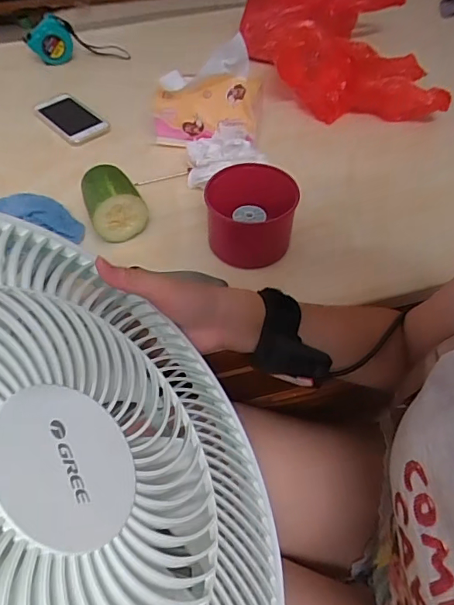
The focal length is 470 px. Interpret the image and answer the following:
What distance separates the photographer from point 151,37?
2.928ft

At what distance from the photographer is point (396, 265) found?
1.786 feet

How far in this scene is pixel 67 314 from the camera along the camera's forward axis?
29.9 centimetres

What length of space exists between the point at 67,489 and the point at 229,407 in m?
0.177

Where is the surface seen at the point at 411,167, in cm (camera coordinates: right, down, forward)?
(24.6, -17.9, 64.5)

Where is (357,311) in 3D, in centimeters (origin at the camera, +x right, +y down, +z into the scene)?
(12.7, 0.9, 46.8)

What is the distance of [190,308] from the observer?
14.87 inches

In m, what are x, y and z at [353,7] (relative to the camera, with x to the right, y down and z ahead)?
(0.205, -0.479, 0.784)

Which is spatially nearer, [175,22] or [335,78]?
[335,78]

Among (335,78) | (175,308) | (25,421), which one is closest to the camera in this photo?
(25,421)

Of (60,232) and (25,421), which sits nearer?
(25,421)

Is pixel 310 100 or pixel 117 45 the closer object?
pixel 310 100

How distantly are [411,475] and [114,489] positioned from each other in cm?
19.5

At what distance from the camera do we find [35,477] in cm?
22.1

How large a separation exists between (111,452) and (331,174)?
49.3 cm

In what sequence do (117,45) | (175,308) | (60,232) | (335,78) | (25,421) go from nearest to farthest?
(25,421)
(175,308)
(60,232)
(335,78)
(117,45)

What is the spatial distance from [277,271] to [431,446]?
0.278 metres

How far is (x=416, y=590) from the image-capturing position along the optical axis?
0.964ft

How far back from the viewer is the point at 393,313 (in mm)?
470

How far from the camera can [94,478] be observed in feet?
0.786

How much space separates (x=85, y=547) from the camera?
0.705ft

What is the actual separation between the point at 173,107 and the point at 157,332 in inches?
15.41

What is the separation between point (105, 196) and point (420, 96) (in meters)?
0.444
